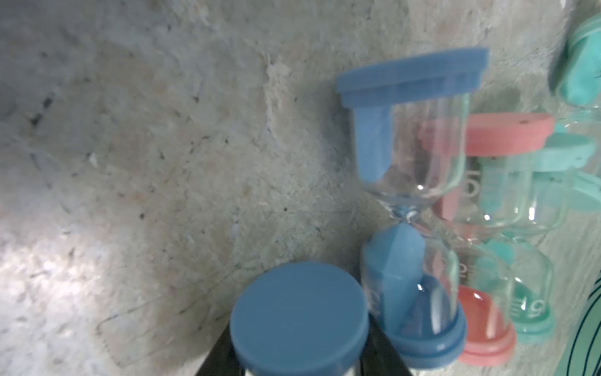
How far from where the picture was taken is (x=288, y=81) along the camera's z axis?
8.8 cm

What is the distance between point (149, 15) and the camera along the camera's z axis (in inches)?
2.70

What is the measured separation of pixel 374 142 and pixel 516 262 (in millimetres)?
135

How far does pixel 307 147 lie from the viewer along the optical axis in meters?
0.097

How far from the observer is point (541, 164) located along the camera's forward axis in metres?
0.108

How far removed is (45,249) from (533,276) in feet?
0.732

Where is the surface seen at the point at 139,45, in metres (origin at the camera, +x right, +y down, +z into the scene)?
(-0.046, -0.038, 0.069)

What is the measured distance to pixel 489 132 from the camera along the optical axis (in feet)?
0.288

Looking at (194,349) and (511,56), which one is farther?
(511,56)

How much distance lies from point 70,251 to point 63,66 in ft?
0.161

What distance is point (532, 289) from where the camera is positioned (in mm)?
140

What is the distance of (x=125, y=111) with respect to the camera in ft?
0.233

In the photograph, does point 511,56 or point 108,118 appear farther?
point 511,56

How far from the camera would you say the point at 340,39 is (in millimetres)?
93

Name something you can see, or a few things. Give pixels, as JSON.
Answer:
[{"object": "blue hourglass", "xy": [297, 320]}]

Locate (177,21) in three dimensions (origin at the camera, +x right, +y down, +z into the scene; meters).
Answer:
(-0.036, -0.046, 0.071)
